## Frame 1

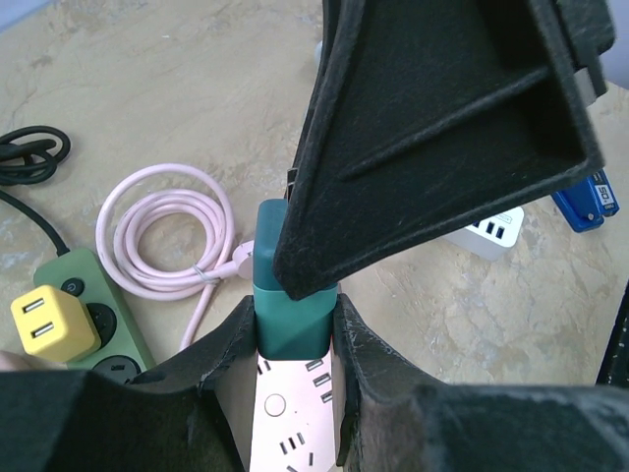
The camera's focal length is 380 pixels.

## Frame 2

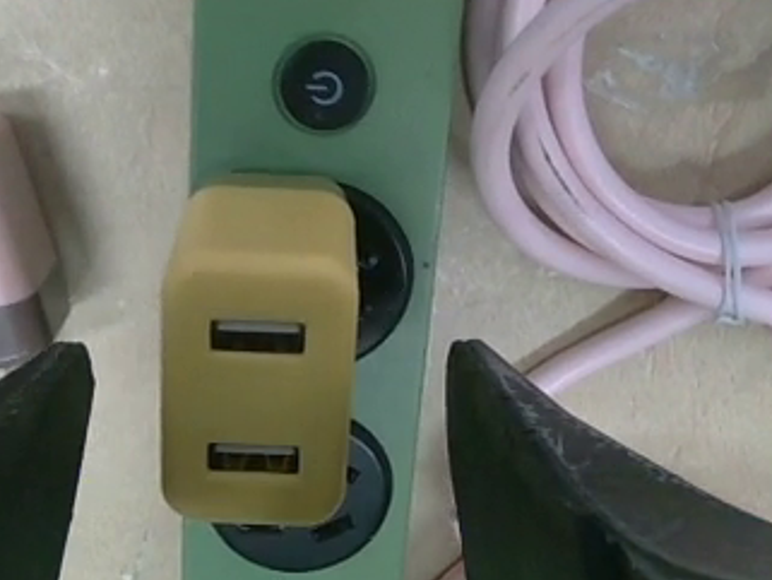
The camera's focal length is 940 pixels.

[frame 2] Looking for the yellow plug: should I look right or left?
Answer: left
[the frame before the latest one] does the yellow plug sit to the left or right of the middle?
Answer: left
